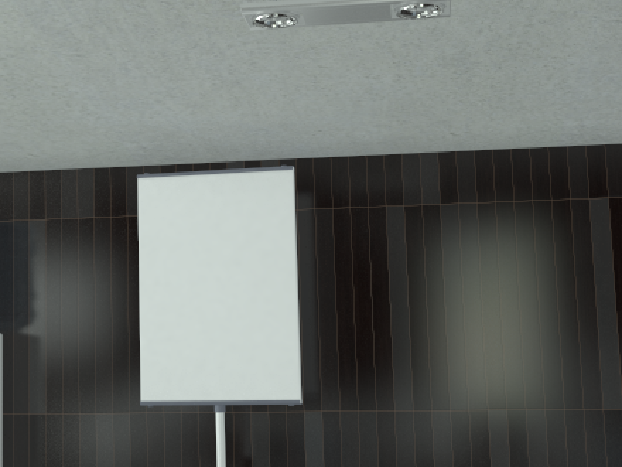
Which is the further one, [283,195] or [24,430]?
[24,430]

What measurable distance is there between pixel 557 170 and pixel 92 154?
78.7 inches

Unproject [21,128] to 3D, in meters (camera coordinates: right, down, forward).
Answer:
(-1.19, -0.44, 5.09)

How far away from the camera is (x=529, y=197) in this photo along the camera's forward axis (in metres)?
5.44

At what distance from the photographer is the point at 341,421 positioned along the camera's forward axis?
541 centimetres

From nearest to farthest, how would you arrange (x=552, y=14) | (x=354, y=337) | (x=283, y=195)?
(x=552, y=14) < (x=283, y=195) < (x=354, y=337)

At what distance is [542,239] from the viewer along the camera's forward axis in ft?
17.8

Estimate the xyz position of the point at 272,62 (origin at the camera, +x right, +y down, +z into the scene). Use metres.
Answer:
(-0.14, -0.61, 4.48)

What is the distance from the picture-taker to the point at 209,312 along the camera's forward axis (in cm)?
511

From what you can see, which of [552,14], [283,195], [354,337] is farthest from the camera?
[354,337]

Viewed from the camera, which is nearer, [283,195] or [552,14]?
[552,14]

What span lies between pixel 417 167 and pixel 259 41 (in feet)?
4.61

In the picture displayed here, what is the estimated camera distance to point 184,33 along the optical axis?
4.21 meters

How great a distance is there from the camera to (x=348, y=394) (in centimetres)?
542

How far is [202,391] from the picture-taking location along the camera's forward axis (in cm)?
508

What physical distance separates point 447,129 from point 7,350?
7.14 ft

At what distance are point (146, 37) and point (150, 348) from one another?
1.45m

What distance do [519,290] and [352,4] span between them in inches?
83.5

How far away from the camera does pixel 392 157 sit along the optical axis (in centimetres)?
551

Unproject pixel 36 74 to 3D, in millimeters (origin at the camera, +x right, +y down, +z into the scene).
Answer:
(-1010, -586, 4532)

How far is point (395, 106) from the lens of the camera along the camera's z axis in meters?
4.94

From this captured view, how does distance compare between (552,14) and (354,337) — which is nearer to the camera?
(552,14)

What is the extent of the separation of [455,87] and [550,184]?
90 centimetres
